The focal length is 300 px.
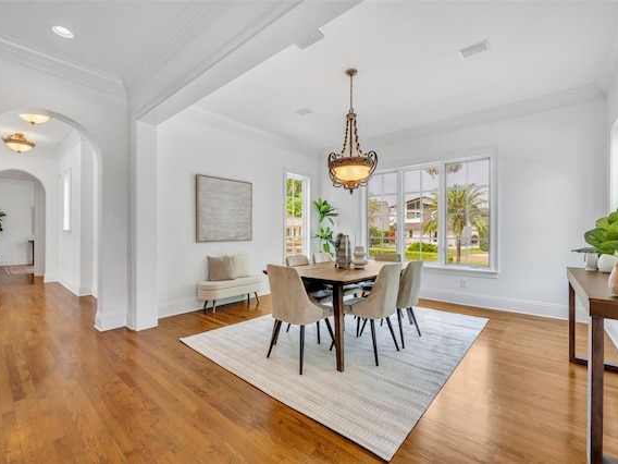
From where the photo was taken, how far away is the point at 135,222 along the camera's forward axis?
3.48 metres

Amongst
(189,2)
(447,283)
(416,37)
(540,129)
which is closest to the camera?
(189,2)

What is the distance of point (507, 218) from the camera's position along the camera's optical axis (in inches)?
169

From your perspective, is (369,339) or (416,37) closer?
(416,37)

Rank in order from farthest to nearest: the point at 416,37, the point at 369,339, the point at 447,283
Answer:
the point at 447,283
the point at 369,339
the point at 416,37

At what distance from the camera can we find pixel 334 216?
6157 mm

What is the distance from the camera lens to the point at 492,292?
438 centimetres

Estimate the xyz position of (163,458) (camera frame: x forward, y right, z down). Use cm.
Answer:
(153, -74, 115)

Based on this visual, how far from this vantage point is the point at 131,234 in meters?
3.52

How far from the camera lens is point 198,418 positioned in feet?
6.05

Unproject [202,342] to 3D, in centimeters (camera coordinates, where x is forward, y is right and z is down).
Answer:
(306, -109, 113)

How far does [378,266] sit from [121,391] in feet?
8.61

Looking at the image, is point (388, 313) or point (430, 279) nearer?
point (388, 313)

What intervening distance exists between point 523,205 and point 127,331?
5296mm

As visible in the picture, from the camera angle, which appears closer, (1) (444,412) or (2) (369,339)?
(1) (444,412)

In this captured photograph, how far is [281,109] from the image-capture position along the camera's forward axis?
426 cm

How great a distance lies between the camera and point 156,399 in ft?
6.71

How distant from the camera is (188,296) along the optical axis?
13.9ft

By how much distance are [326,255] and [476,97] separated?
283cm

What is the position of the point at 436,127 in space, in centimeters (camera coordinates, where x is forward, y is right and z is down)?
(482, 204, -166)

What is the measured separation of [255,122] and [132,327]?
132 inches

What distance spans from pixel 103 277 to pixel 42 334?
82 centimetres

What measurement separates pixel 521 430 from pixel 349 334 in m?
1.77
